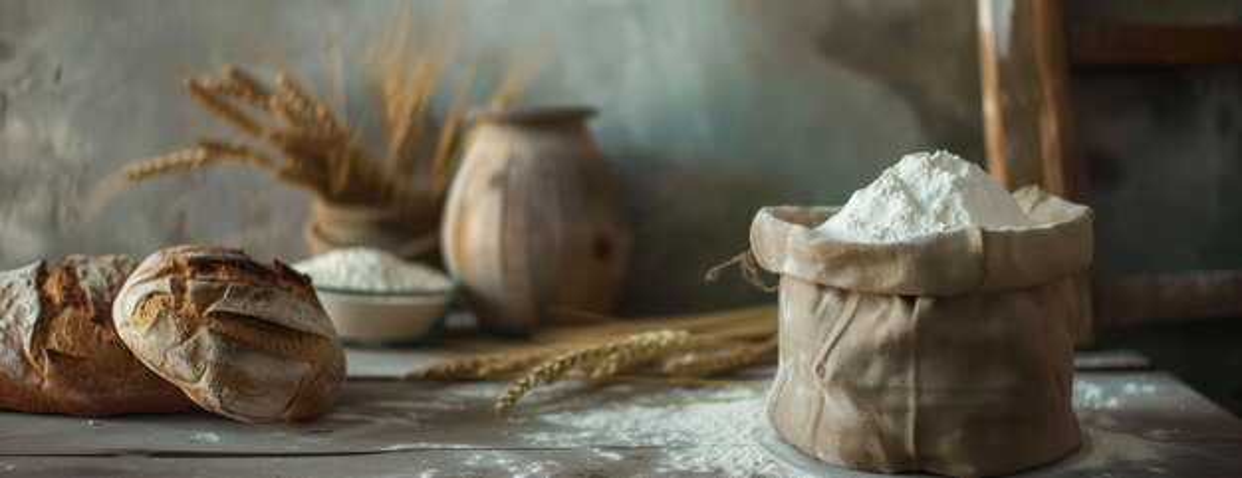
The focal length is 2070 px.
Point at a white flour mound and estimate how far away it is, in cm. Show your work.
Location: (925, 201)
Edges: (816, 229), (1008, 193)
Apparent span = sqrt((1008 - 816)^2 + (229 - 193)^2) = 195 px
Physical span: about 14.5 cm
Depth = focal length * physical span / apparent span = 2070 * 14.5 / 195 = 153.9 cm
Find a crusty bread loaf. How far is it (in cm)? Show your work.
Location: (233, 334)
Edges: (125, 282), (340, 385)
Apparent span = sqrt((340 - 125)^2 + (385 - 282)^2) = 238 px
Physical span: about 18.6 cm
Depth = focal length * physical span / apparent span = 2070 * 18.6 / 238 = 161.8 cm
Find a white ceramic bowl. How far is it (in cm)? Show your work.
Location: (385, 316)
Edges: (324, 308), (443, 318)
Apparent span = sqrt((443 - 324)^2 + (318 - 308)^2) = 119 px
Physical span: about 11.2 cm
Depth = focal length * physical span / apparent span = 2070 * 11.2 / 119 = 194.8 cm
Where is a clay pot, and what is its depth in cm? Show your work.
Location: (534, 219)
Edges: (530, 110), (536, 326)
Apparent span = sqrt((536 - 530)^2 + (326 - 110)^2) = 216 px
Physical span: about 21.0 cm
Depth = focal length * physical span / apparent span = 2070 * 21.0 / 216 = 201.2 cm
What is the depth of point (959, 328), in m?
1.482
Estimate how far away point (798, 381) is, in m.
1.555
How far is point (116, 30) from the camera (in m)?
2.144
